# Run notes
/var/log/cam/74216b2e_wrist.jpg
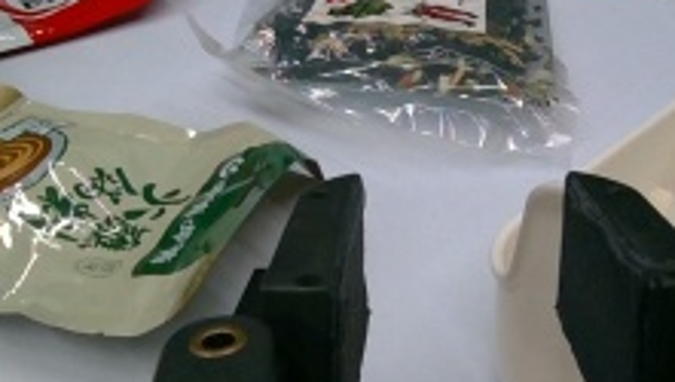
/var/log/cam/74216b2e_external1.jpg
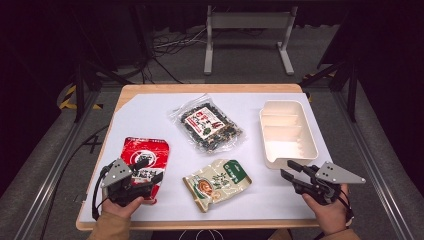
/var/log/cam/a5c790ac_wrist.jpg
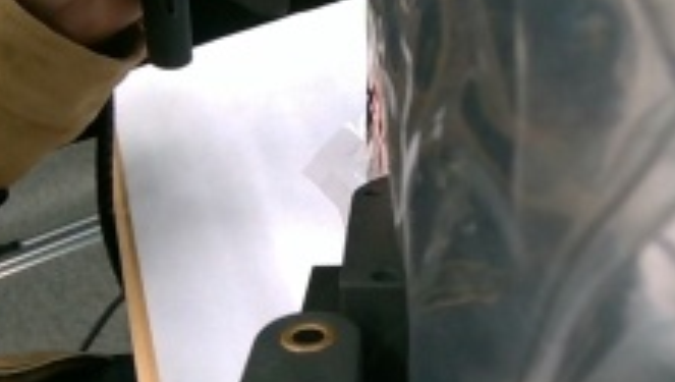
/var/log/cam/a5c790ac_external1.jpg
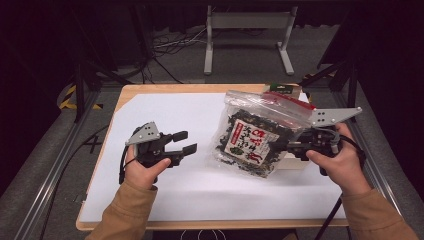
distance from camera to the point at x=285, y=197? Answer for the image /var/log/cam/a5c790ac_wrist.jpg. 0.450 metres, roughly.
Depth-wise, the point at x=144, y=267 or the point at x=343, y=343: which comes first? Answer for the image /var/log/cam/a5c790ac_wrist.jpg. That's the point at x=343, y=343.
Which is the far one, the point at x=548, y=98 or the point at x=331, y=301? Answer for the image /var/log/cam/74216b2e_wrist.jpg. My answer is the point at x=548, y=98.
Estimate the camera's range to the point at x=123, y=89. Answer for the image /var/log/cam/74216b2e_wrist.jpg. Around 0.363 metres.
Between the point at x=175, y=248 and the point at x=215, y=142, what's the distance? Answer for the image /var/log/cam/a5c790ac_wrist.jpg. Close to 0.104 metres.
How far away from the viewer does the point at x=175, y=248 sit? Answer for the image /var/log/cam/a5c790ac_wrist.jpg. Close to 0.440 metres.
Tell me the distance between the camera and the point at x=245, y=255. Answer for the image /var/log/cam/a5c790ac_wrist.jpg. I'd estimate 0.421 metres.
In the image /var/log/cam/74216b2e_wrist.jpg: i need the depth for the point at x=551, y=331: 0.161 metres or so.
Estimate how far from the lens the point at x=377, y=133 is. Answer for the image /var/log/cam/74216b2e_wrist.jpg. It's about 0.321 metres away.
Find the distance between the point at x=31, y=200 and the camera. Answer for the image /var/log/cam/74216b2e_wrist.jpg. Around 0.266 metres.
